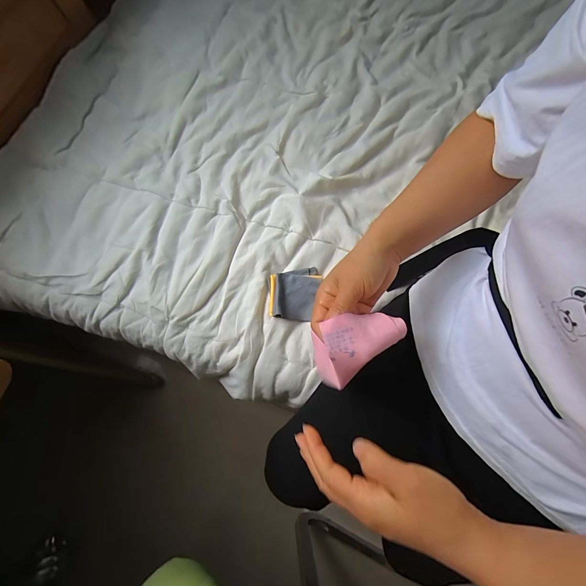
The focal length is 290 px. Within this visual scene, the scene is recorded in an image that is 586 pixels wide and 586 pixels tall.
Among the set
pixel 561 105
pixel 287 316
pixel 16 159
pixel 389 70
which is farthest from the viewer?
pixel 389 70

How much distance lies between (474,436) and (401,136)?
0.556m

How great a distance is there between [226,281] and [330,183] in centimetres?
26.4

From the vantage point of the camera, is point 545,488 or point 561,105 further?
point 545,488

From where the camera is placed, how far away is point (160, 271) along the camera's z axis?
508 millimetres

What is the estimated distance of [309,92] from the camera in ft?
2.051

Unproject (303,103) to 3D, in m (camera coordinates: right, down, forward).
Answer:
(0.023, -0.403, 0.615)

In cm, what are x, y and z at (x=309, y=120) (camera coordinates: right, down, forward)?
(3.3, -35.9, 60.2)

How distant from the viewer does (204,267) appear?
509 mm

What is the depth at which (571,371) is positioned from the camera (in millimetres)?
201

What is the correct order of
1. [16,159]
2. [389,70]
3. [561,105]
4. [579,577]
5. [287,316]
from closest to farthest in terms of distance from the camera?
1. [579,577]
2. [561,105]
3. [287,316]
4. [16,159]
5. [389,70]

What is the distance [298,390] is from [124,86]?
2.375 feet

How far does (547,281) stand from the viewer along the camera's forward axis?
199 mm

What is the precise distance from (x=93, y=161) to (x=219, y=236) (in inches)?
11.57

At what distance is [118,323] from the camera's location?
0.515m

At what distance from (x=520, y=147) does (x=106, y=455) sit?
3.037 ft

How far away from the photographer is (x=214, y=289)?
511 mm

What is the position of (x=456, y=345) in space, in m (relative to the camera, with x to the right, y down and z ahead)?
(0.175, 0.056, 0.309)

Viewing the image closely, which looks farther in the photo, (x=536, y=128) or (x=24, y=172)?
(x=24, y=172)

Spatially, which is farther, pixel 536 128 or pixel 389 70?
pixel 389 70

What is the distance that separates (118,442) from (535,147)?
91.8 centimetres

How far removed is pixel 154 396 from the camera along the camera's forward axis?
79.6cm

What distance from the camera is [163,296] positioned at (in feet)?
1.655
